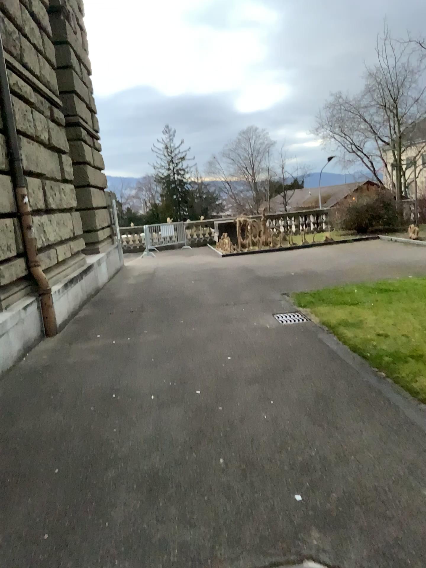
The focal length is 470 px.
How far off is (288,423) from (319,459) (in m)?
0.50

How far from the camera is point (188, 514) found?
240 centimetres

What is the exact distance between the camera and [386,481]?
8.38 ft

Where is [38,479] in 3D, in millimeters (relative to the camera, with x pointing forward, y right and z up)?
(2785, -1028, -1188)

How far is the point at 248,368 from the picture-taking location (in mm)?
4480

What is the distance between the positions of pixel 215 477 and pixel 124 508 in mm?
539

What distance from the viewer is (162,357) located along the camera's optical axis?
4957 mm

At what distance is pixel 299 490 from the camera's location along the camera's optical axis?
2.53m

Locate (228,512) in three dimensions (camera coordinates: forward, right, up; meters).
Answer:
(2.39, 0.08, -1.19)

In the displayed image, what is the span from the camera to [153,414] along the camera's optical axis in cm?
359

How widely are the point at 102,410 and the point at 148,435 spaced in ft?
1.99

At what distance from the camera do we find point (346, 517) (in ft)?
7.52

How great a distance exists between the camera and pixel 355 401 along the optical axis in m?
3.57

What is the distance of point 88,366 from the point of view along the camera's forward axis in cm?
480

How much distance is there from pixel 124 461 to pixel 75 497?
0.41 metres

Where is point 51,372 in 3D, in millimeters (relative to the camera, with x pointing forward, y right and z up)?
(4672, -1592, -939)
